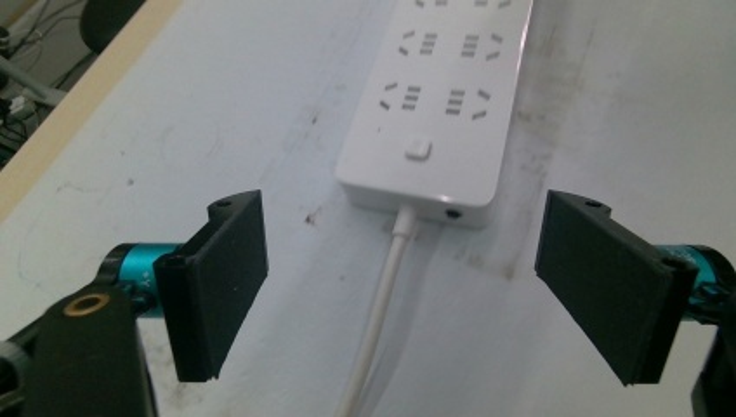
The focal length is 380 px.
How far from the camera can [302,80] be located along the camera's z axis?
28.9 cm

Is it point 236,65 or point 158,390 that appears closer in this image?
point 158,390

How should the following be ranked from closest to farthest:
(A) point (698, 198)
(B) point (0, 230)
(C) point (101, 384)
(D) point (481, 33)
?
(C) point (101, 384) → (A) point (698, 198) → (D) point (481, 33) → (B) point (0, 230)

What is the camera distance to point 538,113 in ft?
0.757

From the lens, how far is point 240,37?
0.331 meters

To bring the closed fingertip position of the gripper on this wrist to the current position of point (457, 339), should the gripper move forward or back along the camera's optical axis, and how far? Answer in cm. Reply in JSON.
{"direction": "forward", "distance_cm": 7.2}

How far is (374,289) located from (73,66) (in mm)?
2049

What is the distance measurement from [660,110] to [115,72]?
1.448 feet

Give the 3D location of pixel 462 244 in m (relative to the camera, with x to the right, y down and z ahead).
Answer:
(0.051, 0.019, 0.206)

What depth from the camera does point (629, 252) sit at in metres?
0.074

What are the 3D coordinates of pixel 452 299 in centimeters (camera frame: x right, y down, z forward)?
(4.3, 4.7, 19.5)

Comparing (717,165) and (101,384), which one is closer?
(101,384)

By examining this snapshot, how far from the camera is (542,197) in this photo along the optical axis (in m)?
0.207

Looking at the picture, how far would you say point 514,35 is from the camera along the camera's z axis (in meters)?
0.226

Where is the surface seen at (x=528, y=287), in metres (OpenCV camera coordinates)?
(0.081, 0.040, 0.189)

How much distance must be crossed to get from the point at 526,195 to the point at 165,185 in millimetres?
245

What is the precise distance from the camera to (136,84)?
0.335m

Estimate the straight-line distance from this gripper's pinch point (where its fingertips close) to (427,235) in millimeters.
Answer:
102

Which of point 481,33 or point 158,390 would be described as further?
point 481,33

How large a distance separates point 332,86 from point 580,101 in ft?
0.546

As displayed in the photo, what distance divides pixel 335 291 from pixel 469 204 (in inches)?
3.42

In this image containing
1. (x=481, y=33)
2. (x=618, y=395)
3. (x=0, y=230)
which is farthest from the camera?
(x=0, y=230)

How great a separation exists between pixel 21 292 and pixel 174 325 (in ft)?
0.918

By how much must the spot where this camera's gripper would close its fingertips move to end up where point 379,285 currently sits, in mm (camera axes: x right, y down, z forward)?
(-4, 32, 82)

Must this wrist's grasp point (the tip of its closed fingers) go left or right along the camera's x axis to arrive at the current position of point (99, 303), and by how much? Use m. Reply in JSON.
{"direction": "left", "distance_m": 0.057}

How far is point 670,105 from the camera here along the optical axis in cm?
21.4

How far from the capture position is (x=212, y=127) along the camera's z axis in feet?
0.948
